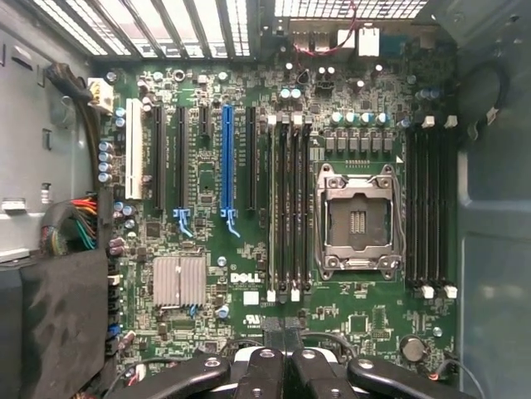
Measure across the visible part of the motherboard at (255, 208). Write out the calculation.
Real span ~ 30.3 cm
Opposite edges: (115, 210), (454, 207)
Apparent span = sqrt((454 - 115)**2 + (210 - 207)**2) = 339 px
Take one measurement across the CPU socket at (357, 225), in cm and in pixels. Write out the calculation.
Real span ~ 8.4 cm
Opposite edges: (357, 174), (357, 270)
Apparent span = 270 - 174 = 96 px
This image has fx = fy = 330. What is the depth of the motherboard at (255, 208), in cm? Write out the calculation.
Distance = focal length * real span / apparent span = 330 * 30.3 / 339 = 29.5 cm
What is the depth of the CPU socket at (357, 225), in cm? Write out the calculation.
Distance = focal length * real span / apparent span = 330 * 8.4 / 96 = 28.9 cm
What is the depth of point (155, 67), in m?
0.29
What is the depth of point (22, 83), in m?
0.21
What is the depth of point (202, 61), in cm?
29.4
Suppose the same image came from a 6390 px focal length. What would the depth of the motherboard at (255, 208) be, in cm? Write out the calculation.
Distance = focal length * real span / apparent span = 6390 * 30.3 / 339 = 571.1 cm
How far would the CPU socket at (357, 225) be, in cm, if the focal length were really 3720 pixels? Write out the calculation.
Distance = focal length * real span / apparent span = 3720 * 8.4 / 96 = 325.5 cm
